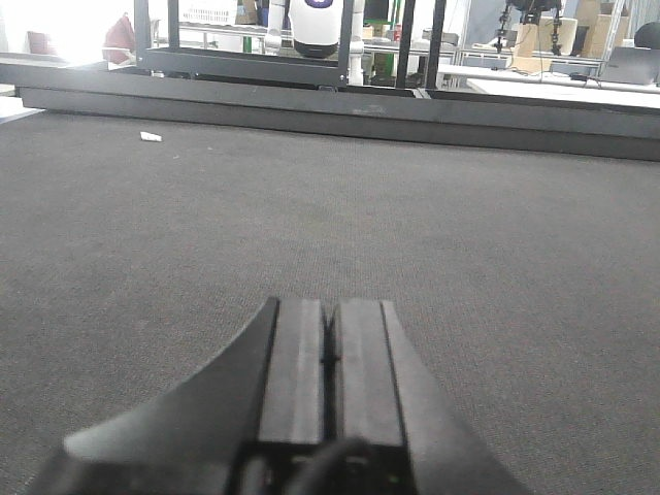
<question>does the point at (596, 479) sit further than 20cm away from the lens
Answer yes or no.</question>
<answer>yes</answer>
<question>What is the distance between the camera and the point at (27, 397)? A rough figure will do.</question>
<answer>Depth: 29cm.</answer>
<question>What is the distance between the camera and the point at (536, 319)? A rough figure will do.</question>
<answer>Approximately 40cm.</answer>
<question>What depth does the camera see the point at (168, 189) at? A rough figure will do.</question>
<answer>I'd say 62cm.</answer>
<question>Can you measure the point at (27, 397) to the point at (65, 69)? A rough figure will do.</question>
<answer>I get 83cm.</answer>
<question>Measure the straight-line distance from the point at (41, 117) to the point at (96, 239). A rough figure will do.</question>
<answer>Just about 61cm.</answer>
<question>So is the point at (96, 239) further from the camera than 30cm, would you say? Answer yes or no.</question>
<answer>yes</answer>
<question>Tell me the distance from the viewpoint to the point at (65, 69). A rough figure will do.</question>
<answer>That's 95cm.</answer>
